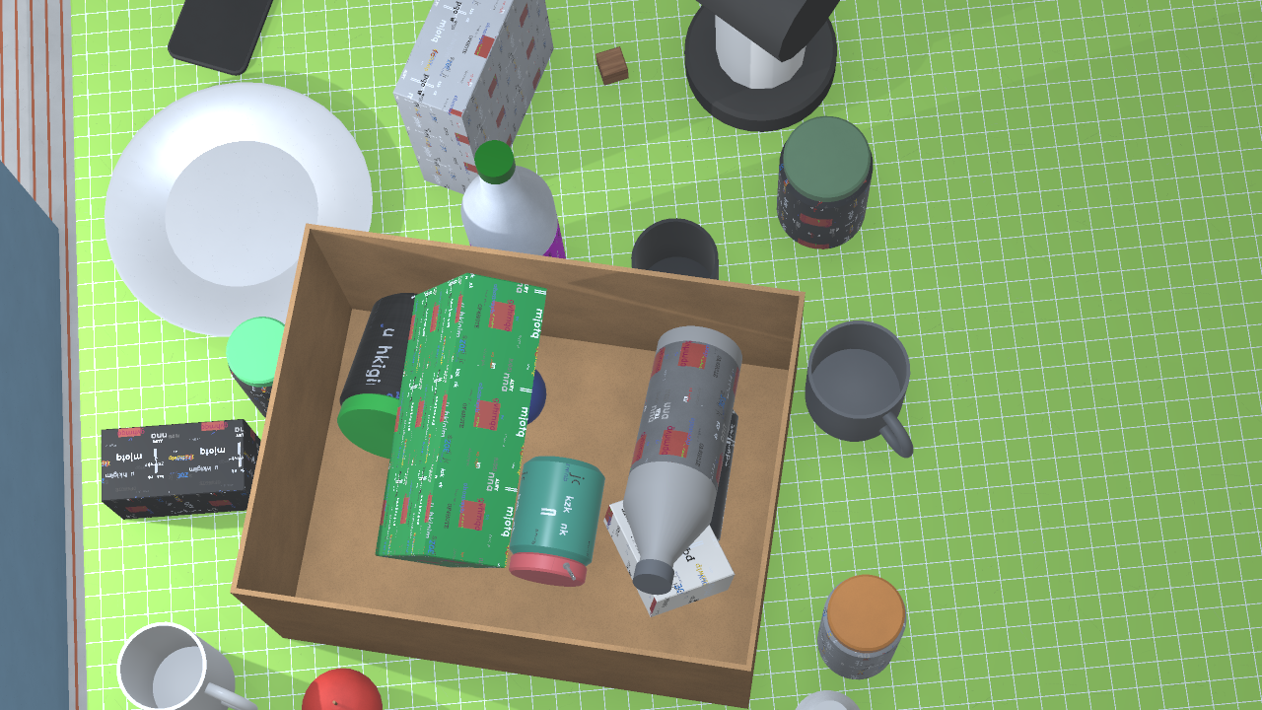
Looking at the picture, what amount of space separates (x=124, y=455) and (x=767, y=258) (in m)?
0.58

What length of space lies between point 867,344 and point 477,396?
1.461ft

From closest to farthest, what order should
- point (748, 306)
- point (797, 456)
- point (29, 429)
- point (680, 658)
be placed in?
point (680, 658) → point (748, 306) → point (797, 456) → point (29, 429)

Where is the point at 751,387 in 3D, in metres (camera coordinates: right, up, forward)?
(0.105, -0.028, 2.020)

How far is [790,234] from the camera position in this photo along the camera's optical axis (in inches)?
80.55

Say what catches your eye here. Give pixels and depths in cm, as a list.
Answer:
- mug (175, 672): 197.1 cm
- plate (230, 202): 208.5 cm

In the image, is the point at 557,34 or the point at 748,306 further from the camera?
the point at 557,34

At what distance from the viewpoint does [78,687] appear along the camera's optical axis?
290.1cm

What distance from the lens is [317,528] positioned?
200.1 cm

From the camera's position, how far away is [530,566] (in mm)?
1918

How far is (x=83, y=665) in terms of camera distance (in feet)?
9.54

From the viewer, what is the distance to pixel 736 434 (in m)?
1.92

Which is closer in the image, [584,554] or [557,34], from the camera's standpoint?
[584,554]

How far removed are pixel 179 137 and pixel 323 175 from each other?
0.448 feet

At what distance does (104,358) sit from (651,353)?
0.48 m

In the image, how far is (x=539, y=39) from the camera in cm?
205.1

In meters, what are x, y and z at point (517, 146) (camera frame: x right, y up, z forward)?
(-0.103, 0.188, 2.094)

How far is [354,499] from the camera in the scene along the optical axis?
79.01 inches
